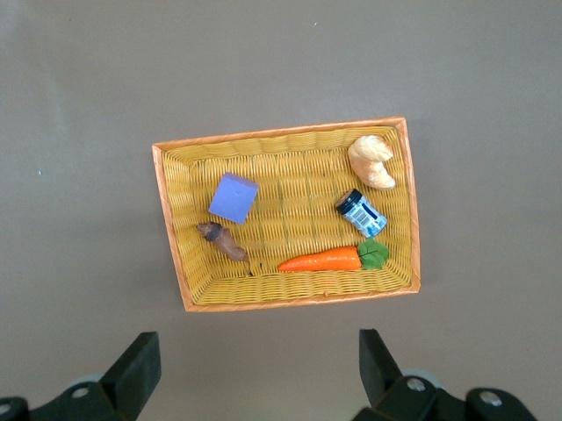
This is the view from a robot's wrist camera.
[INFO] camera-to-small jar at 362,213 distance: 21.5 inches
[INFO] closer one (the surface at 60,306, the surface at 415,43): The surface at 415,43
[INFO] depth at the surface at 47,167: 23.6 inches
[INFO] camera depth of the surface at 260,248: 23.8 inches
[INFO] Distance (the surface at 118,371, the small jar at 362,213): 18.6 inches
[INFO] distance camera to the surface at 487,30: 21.4 inches
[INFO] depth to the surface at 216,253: 23.8 inches
